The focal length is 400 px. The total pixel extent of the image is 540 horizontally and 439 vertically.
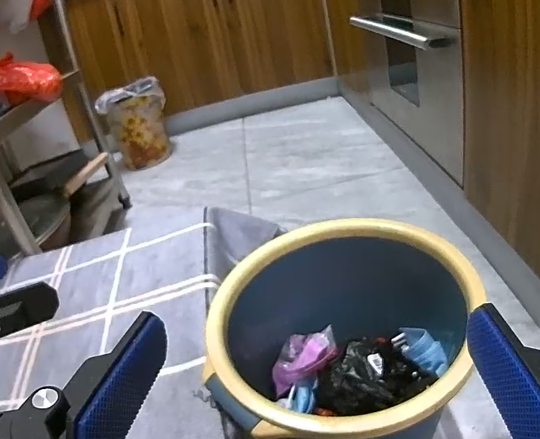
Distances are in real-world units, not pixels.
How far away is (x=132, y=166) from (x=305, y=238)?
47.02 inches

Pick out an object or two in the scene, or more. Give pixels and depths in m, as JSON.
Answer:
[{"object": "black bag", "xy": [373, 375], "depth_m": 0.323}, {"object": "pink wrapper", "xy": [302, 353], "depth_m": 0.468}, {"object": "grey checked cloth", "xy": [107, 270], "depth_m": 0.542}]

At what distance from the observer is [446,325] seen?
1.261 ft

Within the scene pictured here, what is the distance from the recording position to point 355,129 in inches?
52.61

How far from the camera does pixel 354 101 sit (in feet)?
4.798

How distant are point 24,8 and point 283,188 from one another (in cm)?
103.1

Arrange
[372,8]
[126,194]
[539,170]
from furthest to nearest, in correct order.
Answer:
[126,194] > [372,8] > [539,170]

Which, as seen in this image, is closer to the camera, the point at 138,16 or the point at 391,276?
the point at 391,276

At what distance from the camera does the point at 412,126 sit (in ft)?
2.955

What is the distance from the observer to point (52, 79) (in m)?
0.760

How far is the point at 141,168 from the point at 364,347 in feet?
4.280

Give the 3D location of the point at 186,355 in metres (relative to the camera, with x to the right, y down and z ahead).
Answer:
(-0.087, 0.137, 0.379)

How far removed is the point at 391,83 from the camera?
3.155 feet

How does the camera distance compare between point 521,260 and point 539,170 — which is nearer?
point 539,170

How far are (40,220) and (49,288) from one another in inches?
27.89

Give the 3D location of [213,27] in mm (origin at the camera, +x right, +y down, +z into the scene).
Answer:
(-248, -774, 1468)

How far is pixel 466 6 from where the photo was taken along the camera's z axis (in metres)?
0.494

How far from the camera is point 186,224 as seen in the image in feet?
1.934
